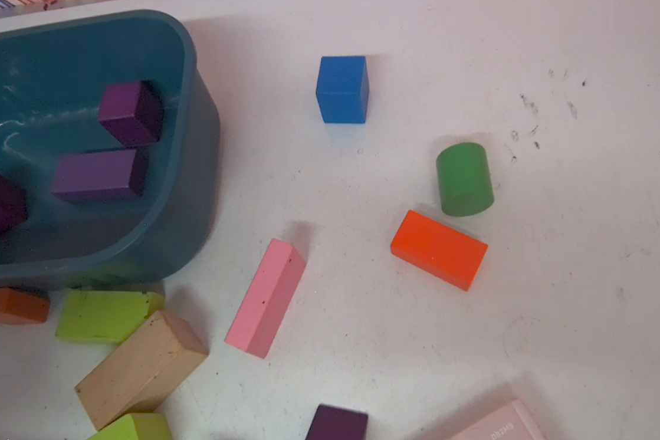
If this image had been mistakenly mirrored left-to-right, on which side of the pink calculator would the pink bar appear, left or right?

right

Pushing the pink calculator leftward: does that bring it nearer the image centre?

yes

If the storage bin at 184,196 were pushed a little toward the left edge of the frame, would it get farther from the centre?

yes

